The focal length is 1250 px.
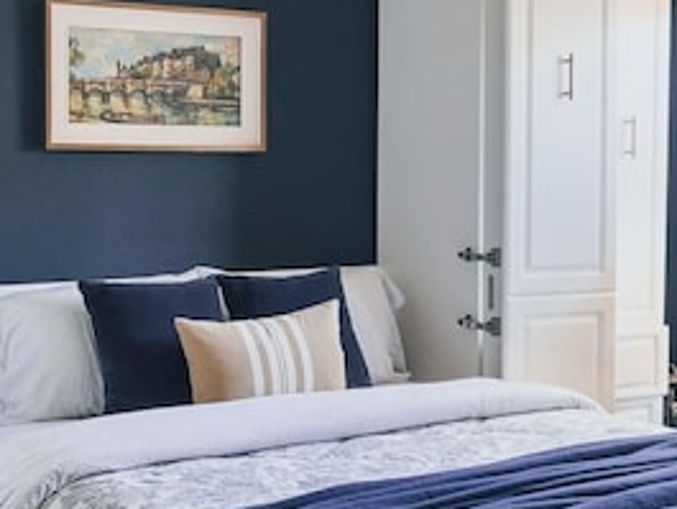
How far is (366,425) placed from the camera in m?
3.24

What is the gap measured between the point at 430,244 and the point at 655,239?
3.01ft

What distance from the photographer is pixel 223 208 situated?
4.27m

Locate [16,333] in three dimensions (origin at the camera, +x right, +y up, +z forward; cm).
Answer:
(-93, -23, 355)

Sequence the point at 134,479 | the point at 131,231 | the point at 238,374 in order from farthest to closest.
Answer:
1. the point at 131,231
2. the point at 238,374
3. the point at 134,479

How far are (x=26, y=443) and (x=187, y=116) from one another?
4.84ft

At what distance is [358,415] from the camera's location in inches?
128

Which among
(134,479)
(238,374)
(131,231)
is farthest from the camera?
(131,231)

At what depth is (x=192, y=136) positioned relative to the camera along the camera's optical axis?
4.16 meters

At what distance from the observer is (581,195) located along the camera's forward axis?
4263mm

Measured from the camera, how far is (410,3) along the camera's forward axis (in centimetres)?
441

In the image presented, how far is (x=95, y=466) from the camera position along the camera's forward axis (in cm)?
279

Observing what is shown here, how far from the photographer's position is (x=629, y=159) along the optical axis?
182 inches

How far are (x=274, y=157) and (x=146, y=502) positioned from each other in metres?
2.00

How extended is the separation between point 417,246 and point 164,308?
1.15 m

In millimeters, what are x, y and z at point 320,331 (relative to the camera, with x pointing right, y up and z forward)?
(-56, -223, 3681)

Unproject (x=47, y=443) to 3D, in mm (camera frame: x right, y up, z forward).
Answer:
(-701, -454, 2969)

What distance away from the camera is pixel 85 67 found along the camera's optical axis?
3.93 metres

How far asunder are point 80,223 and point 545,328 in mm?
1564

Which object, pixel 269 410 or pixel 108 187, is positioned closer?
pixel 269 410

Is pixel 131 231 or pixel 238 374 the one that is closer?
pixel 238 374

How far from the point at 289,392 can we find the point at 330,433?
381mm

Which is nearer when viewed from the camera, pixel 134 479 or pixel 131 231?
pixel 134 479
